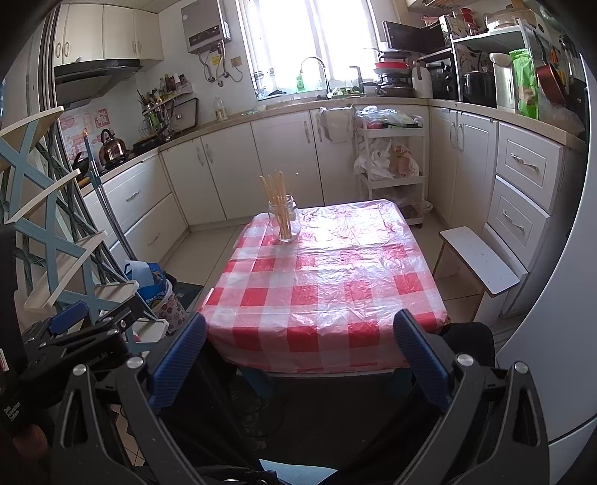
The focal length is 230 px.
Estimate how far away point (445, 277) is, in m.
0.960
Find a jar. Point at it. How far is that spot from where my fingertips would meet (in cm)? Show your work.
Where the fingertips would meet: pixel (302, 313), depth ≈ 12.9 cm
Jar: pixel (284, 223), depth ≈ 62.5 cm
Ahead = object depth − fingertip depth = 62.5 − 12.9 = 49.6 cm
Right of the fingertips ≈ -4.3 cm
Down from the fingertips ≈ -11.0 cm
Distance = √(ahead² + right² + down²) = √(49.6² + (-4.3)² + (-11.0)²) = 51.0 cm
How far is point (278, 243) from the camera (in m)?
0.661
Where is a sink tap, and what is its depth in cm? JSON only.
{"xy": [320, 61], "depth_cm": 126.3}
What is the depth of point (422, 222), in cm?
130.6
